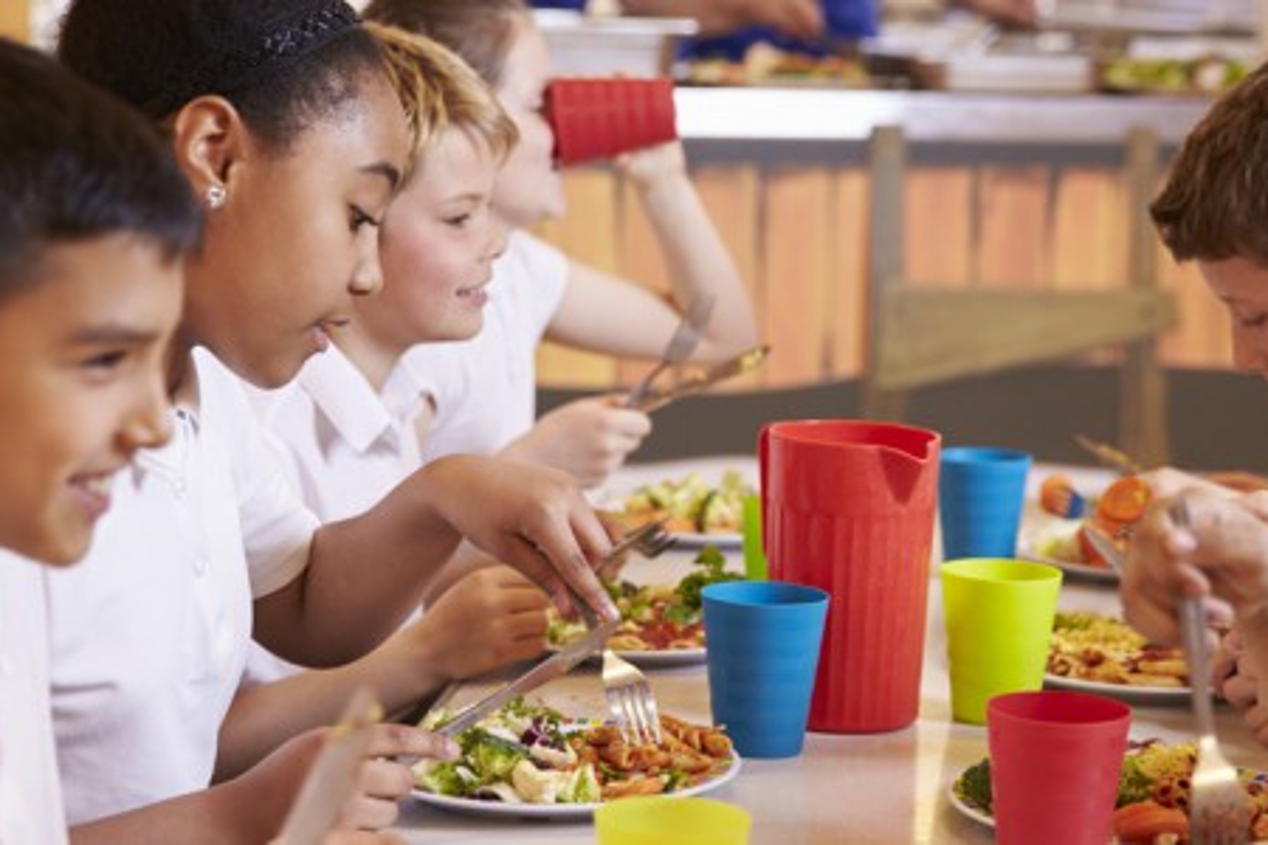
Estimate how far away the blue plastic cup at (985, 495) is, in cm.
228.1
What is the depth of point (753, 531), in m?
2.207
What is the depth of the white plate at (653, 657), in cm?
196.5
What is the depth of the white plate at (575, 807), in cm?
152.3
